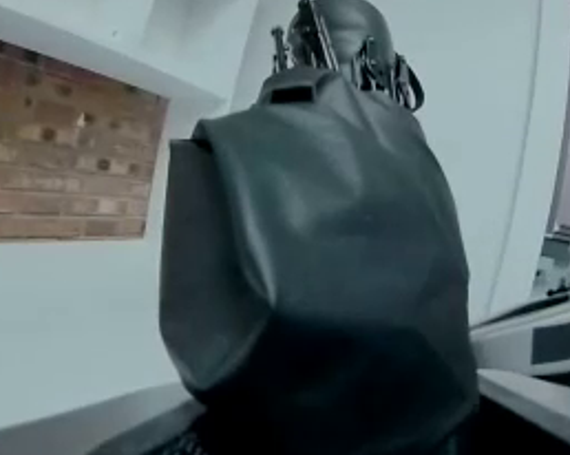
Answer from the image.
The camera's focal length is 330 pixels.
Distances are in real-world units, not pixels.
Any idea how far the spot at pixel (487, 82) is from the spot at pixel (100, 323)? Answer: 115.7 centimeters
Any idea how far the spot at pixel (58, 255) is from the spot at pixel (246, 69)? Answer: 92.4 centimeters
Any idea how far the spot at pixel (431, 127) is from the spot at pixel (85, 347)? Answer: 100.3 centimeters
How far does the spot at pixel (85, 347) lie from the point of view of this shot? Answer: 55.2 centimeters
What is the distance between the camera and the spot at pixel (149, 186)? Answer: 111.3 centimeters
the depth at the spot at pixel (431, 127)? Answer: 89.9 centimeters
